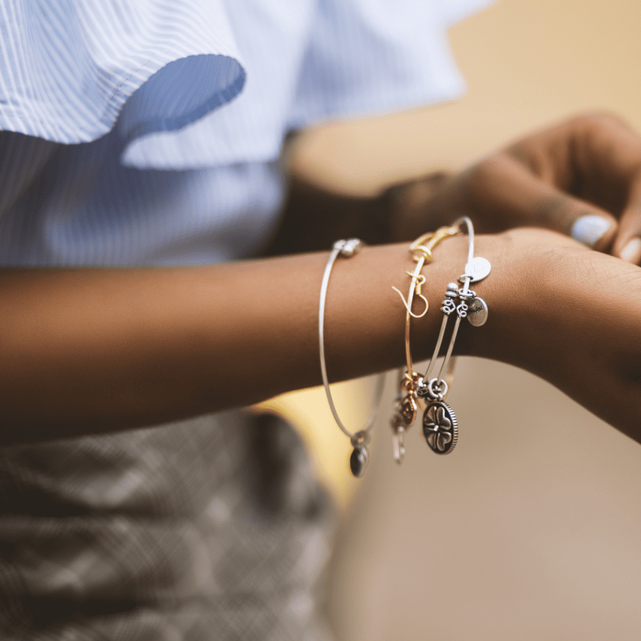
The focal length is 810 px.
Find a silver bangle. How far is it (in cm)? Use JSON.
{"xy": [363, 432], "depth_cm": 27.1}
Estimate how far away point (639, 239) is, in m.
0.25
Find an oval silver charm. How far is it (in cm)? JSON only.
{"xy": [441, 427], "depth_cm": 24.1}
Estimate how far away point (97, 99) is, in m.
0.24
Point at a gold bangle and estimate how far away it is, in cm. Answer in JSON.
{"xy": [410, 374], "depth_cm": 25.1}
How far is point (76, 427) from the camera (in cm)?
25.2
